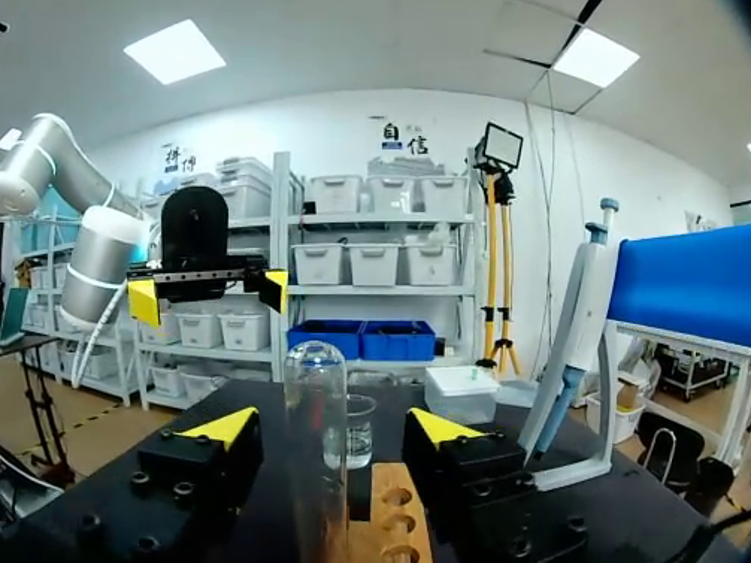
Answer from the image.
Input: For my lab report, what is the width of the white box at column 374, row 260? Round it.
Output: About 0.25 m.
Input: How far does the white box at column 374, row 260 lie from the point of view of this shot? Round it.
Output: About 1.70 m.
